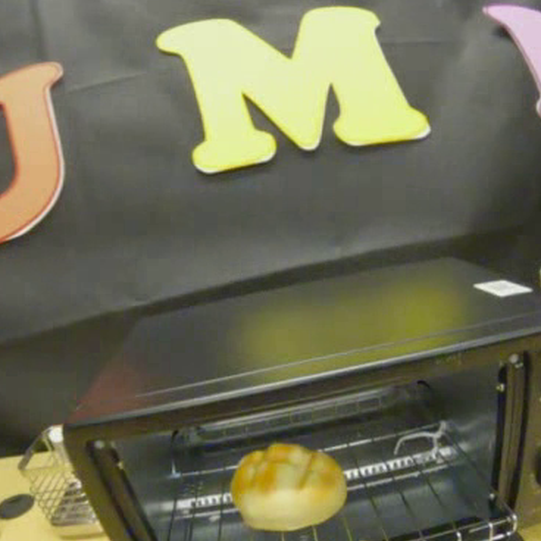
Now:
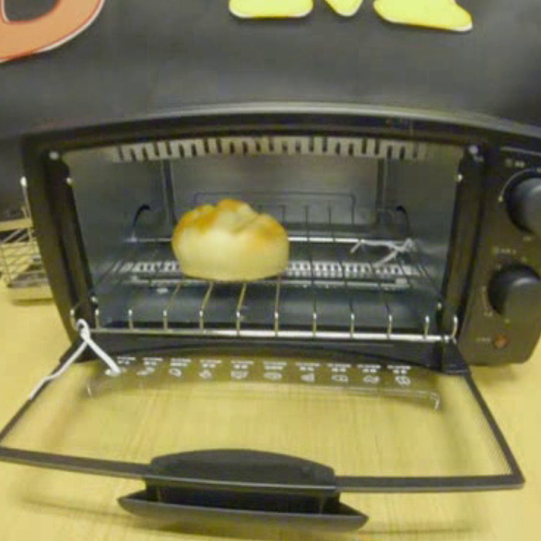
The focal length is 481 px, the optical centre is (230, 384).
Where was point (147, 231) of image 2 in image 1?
[187, 463]
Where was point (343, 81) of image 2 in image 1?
[318, 233]
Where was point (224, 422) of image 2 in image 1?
out of view
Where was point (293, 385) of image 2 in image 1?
out of view
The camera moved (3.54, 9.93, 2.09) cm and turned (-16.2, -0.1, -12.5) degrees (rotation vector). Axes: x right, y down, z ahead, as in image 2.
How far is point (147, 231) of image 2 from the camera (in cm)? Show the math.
Match in image 1: (187, 463)
Lens distortion: too large to triangulate
Depth by eye ≈ 41.4 cm
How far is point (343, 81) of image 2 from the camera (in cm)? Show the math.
Match in image 1: (318, 233)
Lens distortion: too large to triangulate
Depth by eye ≈ 50.3 cm
